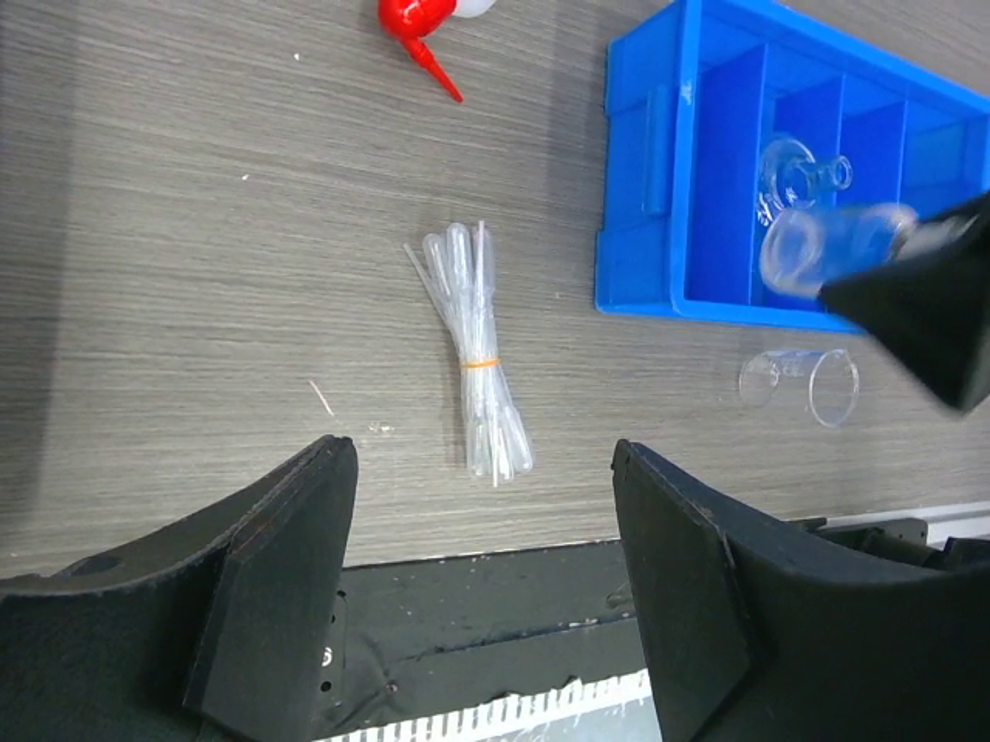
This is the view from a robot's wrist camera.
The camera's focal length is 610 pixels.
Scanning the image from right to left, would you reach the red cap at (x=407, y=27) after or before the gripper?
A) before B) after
B)
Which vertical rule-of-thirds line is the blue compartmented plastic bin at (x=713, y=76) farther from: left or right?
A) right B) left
B)
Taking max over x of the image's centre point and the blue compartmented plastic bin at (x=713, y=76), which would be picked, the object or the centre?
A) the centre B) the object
B)
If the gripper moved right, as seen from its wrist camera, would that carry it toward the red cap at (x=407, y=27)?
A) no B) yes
A)
